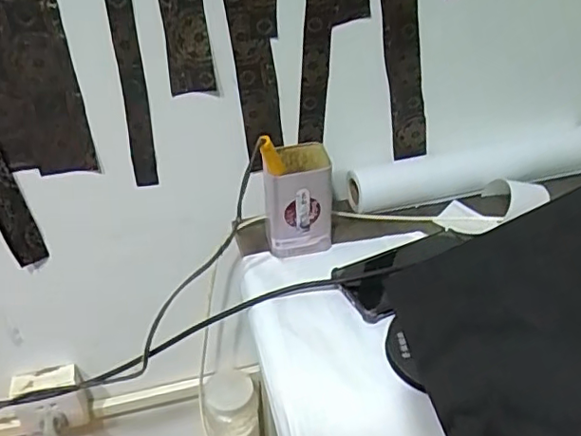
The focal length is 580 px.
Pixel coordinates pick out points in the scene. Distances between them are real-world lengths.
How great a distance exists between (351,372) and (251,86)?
13.03 inches

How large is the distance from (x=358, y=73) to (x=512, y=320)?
509 millimetres

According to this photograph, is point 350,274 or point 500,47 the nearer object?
point 350,274

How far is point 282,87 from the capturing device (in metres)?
0.66

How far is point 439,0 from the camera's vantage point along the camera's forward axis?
0.65 metres

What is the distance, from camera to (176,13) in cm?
58.8

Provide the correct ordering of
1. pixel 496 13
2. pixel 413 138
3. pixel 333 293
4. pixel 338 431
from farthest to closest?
pixel 413 138
pixel 496 13
pixel 333 293
pixel 338 431

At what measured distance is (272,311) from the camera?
610 millimetres

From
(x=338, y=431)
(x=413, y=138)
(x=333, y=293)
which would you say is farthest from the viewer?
(x=413, y=138)

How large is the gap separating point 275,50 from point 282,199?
165 mm

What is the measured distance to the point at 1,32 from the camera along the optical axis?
0.56 m

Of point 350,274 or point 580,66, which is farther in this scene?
point 580,66

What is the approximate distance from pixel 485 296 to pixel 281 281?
45.4 centimetres

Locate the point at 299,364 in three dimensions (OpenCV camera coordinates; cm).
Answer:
(0.9, 14.0, 56.0)

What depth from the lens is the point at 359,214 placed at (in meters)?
0.73

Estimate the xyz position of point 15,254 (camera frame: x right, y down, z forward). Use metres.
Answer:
(-0.332, 0.043, 0.708)

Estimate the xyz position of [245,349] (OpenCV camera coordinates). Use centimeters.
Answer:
(-6.9, 20.2, 90.2)

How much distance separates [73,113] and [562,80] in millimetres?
593

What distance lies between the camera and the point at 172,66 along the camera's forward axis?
640 millimetres

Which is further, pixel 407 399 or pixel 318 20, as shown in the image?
pixel 318 20

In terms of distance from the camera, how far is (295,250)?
67.1 cm

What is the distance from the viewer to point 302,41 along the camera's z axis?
0.64 m

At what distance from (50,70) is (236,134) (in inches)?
8.38
